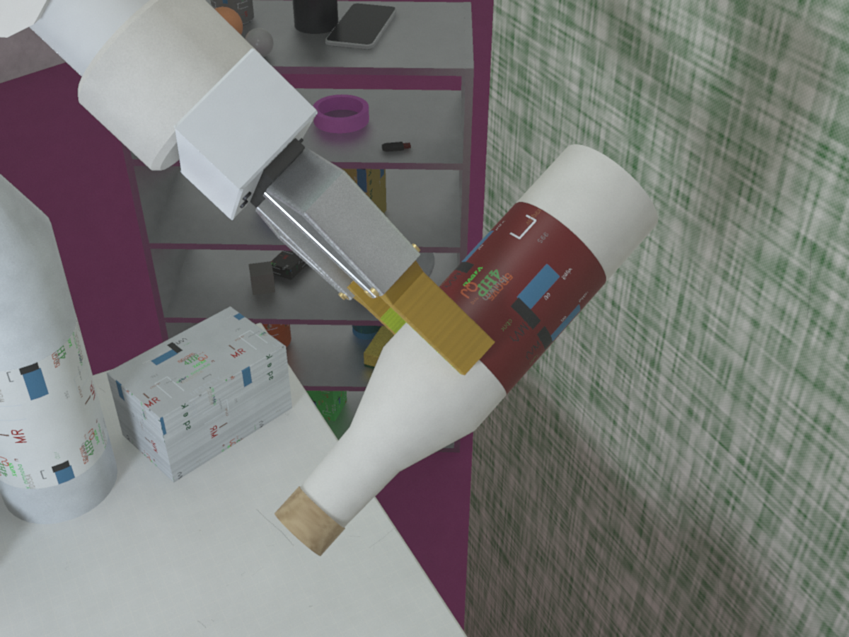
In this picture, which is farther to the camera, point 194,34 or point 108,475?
point 108,475

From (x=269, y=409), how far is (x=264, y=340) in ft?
0.200

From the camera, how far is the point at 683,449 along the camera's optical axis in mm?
840

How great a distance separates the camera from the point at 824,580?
2.393 feet

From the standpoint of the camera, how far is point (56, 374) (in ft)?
2.275

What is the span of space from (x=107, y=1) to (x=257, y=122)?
0.301 feet

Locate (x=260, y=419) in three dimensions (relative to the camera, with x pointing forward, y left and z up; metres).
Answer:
(0.840, 0.138, -0.084)

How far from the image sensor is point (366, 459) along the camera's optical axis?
467 millimetres

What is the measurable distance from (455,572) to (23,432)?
117.5 centimetres

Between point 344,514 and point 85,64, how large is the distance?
0.765ft

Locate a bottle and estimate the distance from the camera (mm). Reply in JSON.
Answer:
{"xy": [509, 305], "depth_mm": 467}

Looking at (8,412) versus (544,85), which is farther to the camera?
(544,85)

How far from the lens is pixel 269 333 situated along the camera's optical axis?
1924 millimetres

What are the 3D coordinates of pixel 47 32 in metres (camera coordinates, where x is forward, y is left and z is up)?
(0.440, 0.165, 0.125)

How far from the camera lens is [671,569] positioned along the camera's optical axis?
0.914 m

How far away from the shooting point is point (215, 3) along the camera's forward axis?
1586mm

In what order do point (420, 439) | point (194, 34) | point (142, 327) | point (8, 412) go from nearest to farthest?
point (194, 34) → point (420, 439) → point (8, 412) → point (142, 327)

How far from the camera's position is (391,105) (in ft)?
5.719
